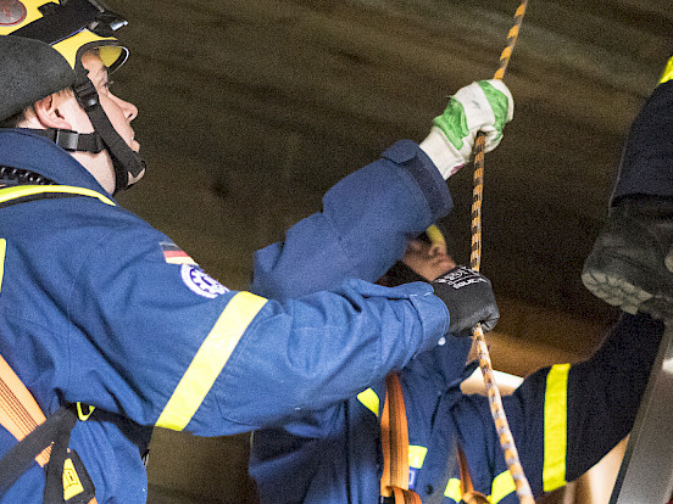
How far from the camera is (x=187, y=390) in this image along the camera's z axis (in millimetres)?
1954

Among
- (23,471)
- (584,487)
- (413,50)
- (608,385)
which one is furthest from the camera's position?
(584,487)

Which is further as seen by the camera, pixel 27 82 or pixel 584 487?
pixel 584 487

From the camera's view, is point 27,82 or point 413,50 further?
point 413,50

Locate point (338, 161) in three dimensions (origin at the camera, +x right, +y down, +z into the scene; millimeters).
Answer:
(8, -290, 4012)

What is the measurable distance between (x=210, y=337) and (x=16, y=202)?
17.2 inches

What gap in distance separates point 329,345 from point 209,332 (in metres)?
0.19

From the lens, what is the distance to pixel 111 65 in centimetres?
269

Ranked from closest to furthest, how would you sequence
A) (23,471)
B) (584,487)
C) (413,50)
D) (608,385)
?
(23,471) < (608,385) < (413,50) < (584,487)

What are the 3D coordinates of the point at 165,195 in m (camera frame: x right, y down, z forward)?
(-0.55, -0.18, 4.11)

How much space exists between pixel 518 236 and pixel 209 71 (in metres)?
1.13

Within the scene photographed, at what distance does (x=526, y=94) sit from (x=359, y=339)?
161cm

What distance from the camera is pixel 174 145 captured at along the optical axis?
407 centimetres

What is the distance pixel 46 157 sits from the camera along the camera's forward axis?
2.31 m

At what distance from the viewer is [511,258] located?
4.06 m

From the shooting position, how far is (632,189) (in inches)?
91.2

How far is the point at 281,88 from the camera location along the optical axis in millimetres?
3728

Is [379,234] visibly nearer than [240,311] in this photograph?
No

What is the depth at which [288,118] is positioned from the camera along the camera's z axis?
12.7 feet

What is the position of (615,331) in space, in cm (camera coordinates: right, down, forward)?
(64, 18, 281)

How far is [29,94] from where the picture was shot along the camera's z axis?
2446 mm

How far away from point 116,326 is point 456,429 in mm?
1185

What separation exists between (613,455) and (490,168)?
1.08m
